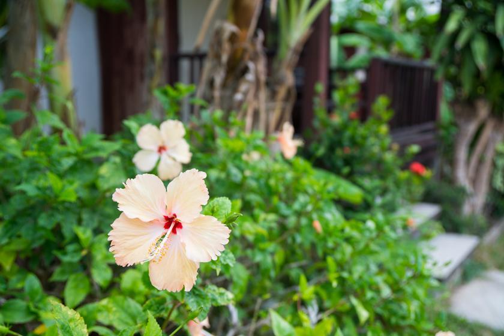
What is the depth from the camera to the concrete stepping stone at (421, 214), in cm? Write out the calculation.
Edges: (396, 213), (441, 208)
Physical size across the view ~ 40.9 cm
Size in pixels = sqrt((441 - 396)**2 + (213 - 208)**2) = 45 px
Focal length ~ 480 px
Distance from the camera = focal length * physical size / size in pixels = 480 * 40.9 / 45 = 436.3 cm
